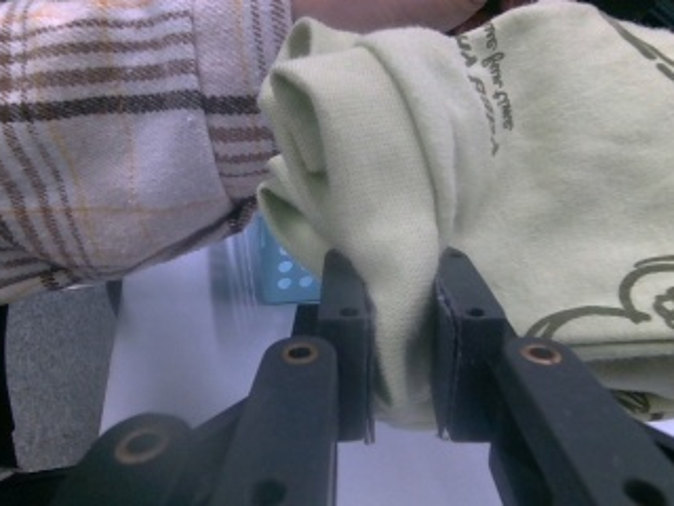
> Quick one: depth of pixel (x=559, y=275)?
roughly 0.113 m
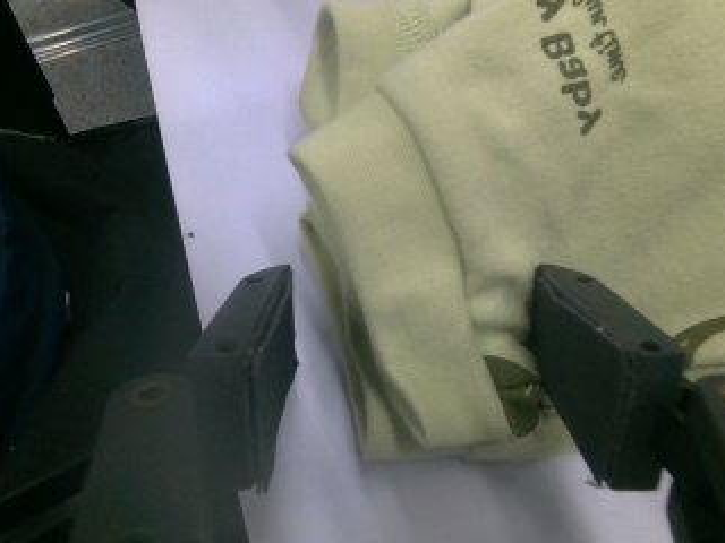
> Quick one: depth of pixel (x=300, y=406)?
roughly 0.115 m
